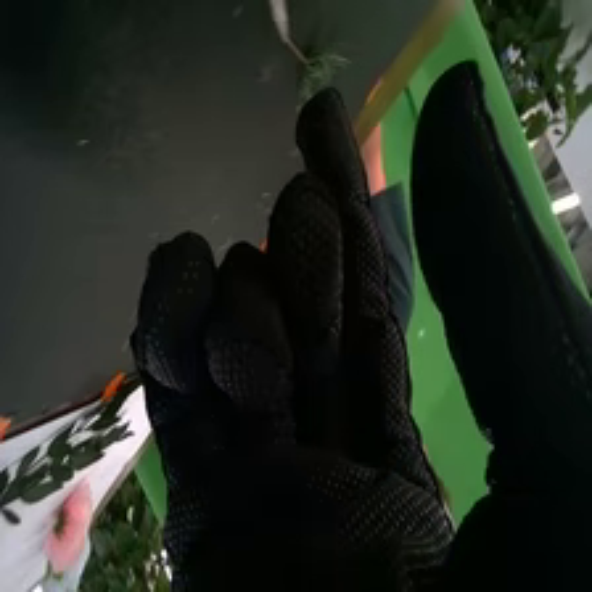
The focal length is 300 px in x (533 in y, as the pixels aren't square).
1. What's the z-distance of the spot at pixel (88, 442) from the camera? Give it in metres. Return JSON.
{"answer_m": 0.239}
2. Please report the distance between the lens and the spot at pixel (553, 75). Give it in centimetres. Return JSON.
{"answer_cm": 256.3}
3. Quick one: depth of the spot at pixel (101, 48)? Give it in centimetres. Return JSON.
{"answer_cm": 8.1}
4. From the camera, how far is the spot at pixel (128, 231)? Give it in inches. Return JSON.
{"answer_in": 5.3}
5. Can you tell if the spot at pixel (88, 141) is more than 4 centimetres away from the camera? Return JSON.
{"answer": true}
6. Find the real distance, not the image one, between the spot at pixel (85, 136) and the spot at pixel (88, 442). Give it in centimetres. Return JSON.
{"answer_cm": 20.3}
